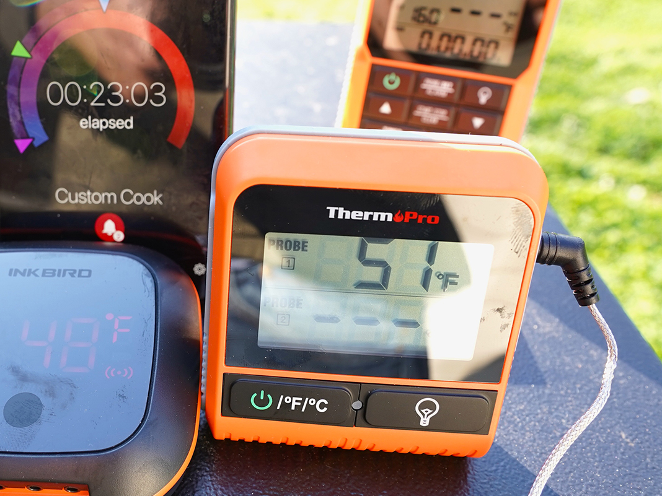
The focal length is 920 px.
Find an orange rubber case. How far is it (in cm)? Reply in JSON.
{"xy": [370, 175], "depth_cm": 20.8}
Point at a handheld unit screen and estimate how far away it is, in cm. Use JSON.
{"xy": [373, 283], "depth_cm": 22.2}
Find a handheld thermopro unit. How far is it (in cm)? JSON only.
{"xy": [367, 287], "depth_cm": 22.3}
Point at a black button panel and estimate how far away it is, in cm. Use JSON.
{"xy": [357, 403], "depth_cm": 23.1}
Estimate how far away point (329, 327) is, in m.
0.228
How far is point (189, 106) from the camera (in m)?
0.269
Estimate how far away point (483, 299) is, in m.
0.222
